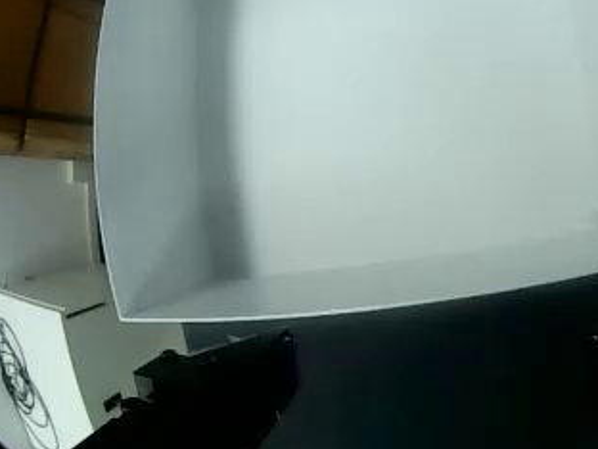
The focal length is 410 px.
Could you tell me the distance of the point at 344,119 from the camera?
0.343 meters

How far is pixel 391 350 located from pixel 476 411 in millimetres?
103

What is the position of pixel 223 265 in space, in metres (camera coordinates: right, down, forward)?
(-0.076, 0.040, 0.396)

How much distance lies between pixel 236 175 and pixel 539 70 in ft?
0.957

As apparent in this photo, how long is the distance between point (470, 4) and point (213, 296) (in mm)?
334

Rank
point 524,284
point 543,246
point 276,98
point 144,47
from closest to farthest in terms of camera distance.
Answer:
point 524,284 → point 543,246 → point 144,47 → point 276,98

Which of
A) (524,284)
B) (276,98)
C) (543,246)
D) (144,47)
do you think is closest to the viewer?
(524,284)

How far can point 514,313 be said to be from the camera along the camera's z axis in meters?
0.311

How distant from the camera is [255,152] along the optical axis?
0.374 meters

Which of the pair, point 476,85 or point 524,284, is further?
point 476,85

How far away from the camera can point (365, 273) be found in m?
0.314

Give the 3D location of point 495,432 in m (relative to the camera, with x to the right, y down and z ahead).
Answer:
(0.173, 0.210, 0.326)

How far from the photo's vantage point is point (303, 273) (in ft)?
1.194

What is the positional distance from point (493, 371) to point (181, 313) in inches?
10.61

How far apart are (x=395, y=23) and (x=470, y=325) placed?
27.7 cm

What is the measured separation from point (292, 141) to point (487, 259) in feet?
0.646

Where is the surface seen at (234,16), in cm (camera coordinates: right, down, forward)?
(-7.9, -20.4, 37.3)

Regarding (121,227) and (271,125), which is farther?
(271,125)

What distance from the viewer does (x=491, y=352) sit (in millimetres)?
320

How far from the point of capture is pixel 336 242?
35.6 cm

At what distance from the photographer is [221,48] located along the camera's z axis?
1.246 ft

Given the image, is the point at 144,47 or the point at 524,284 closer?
the point at 524,284

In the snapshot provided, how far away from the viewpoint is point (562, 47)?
0.272 m
